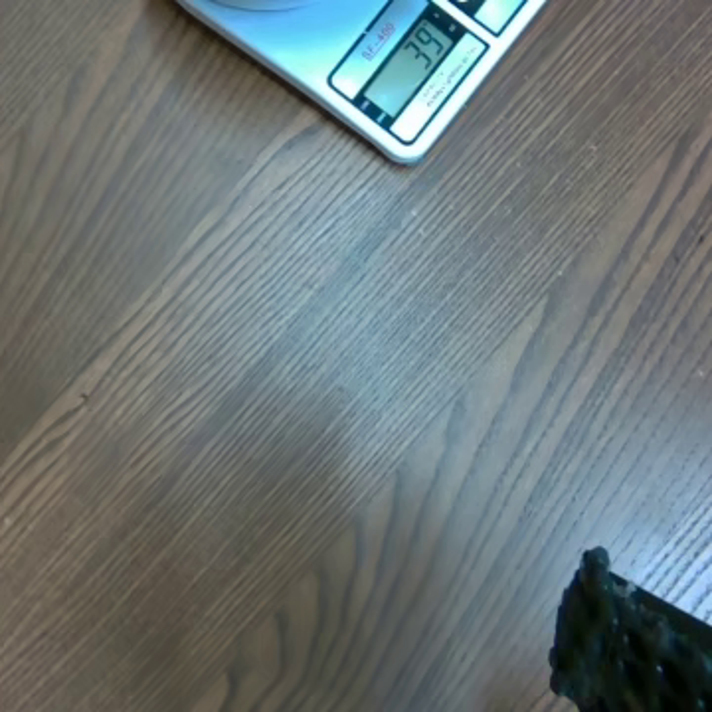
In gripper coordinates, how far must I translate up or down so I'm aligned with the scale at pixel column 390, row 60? Up 6.5 centimetres.
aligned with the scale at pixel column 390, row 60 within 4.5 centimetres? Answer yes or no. No.
